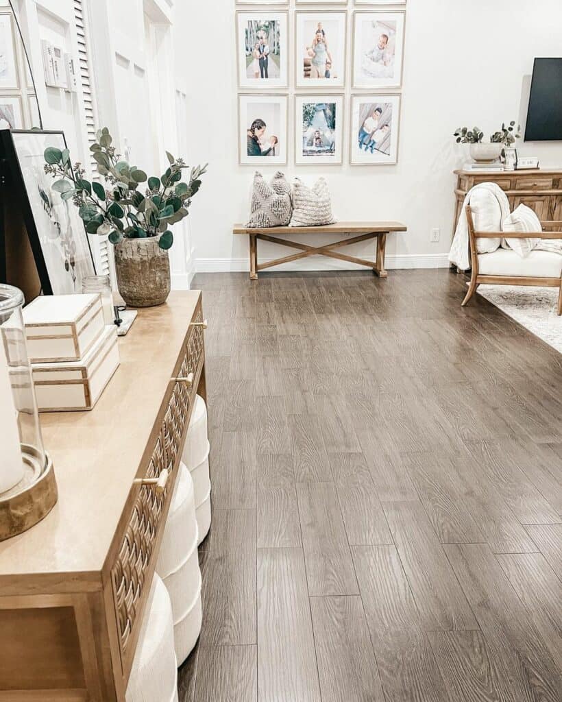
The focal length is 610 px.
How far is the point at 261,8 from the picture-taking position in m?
5.43

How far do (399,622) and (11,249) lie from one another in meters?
1.43

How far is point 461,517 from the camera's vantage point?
2143 millimetres

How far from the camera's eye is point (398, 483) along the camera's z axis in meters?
2.35

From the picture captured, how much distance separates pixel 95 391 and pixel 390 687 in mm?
1014

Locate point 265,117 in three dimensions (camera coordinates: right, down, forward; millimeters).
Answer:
(-145, -2192, 5699)

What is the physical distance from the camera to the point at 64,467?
0.99 m

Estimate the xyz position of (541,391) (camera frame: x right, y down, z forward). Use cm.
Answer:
(137, 21, 319)

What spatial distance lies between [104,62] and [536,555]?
7.96 ft

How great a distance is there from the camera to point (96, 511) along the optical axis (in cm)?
88

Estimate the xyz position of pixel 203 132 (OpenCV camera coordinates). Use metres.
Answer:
(-0.74, -2.07, 5.74)

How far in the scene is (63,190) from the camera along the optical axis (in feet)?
5.20

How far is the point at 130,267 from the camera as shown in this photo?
1817 mm

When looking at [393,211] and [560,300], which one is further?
[393,211]

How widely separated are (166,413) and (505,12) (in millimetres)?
5814

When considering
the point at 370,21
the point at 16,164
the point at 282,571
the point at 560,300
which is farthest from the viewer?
the point at 370,21

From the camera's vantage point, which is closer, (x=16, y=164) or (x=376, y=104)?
(x=16, y=164)

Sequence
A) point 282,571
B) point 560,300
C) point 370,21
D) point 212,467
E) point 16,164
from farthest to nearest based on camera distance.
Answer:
point 370,21 > point 560,300 > point 212,467 > point 282,571 > point 16,164

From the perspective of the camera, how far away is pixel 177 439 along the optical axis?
1456mm

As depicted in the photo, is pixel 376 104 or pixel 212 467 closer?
pixel 212 467

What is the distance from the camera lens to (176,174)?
69.2 inches

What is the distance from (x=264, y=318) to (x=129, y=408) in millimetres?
3369

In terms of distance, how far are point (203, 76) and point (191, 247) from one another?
157 centimetres
